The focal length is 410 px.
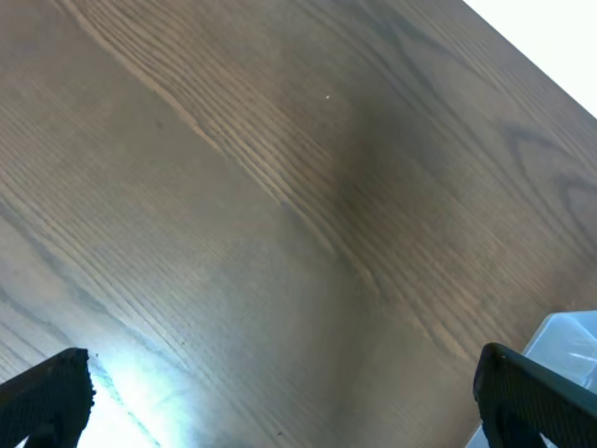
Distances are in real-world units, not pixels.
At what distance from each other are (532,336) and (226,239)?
1.150ft

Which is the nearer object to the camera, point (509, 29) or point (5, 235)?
point (5, 235)

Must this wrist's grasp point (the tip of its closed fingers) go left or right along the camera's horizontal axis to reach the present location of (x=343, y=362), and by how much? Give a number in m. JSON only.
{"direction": "right", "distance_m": 0.052}

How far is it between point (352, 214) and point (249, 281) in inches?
5.18

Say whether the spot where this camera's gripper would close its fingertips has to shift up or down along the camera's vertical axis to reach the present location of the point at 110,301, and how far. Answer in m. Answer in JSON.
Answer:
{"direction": "down", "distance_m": 0.041}

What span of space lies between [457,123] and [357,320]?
257mm

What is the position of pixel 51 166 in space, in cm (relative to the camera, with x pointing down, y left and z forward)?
(-5.8, 24.6, 38.6)

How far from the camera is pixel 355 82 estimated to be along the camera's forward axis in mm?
466

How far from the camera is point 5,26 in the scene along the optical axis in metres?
0.400

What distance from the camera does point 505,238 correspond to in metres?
0.470

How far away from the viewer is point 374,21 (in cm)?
48.5

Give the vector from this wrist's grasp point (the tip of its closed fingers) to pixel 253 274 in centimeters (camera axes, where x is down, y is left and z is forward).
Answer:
(1.7, 4.0, 31.3)

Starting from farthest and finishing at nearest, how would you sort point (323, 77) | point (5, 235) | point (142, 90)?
1. point (323, 77)
2. point (142, 90)
3. point (5, 235)

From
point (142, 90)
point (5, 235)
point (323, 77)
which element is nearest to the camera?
point (5, 235)

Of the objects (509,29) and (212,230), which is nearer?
(212,230)

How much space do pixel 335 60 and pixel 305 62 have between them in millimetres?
36

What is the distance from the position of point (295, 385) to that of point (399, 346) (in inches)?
4.56

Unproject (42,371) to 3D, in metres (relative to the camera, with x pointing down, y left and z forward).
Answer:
(0.029, 0.051, 0.077)

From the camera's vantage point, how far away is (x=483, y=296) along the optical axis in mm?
453

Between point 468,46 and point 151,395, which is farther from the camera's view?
point 468,46

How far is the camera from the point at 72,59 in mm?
407

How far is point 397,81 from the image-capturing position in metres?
0.477

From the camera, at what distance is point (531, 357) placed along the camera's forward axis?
1.448 feet

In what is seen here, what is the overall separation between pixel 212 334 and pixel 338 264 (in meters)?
0.147

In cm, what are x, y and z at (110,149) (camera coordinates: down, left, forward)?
(-7.5, 19.2, 40.0)

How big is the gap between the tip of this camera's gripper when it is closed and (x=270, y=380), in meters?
0.323

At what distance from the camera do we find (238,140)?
428mm
